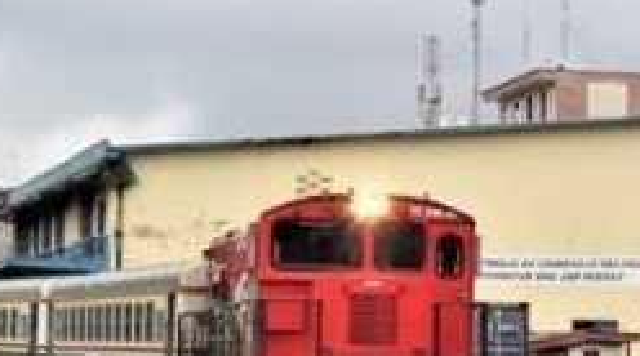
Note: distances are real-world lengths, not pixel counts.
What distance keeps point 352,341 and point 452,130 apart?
30199 mm

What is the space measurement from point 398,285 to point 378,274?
0.86 ft

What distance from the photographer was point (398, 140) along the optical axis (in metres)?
53.9

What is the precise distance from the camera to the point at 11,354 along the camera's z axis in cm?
4493

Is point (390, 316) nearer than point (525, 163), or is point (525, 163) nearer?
point (390, 316)

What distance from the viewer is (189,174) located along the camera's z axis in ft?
187

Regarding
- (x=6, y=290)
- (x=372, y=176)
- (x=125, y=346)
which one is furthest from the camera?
(x=372, y=176)

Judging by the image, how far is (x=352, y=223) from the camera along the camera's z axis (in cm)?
2353

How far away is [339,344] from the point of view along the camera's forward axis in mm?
22862

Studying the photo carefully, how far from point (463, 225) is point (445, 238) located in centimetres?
35

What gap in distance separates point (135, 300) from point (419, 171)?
1981 cm

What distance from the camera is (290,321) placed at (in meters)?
22.9

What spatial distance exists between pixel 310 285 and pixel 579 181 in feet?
98.2

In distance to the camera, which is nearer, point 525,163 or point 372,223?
point 372,223

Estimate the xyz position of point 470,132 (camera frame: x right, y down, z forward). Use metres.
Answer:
(3.84, -1.15, 53.01)

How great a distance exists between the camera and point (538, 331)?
52552 millimetres

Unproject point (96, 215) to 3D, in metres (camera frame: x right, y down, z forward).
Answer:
(-6.75, 1.13, 63.05)

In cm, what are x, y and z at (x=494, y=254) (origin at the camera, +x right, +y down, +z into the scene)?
(445, 194, 5307)

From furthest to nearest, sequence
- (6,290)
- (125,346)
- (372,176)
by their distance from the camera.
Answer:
(372,176), (6,290), (125,346)

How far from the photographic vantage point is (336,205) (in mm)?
23684

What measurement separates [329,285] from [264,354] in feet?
3.47

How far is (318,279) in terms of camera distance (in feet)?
75.7
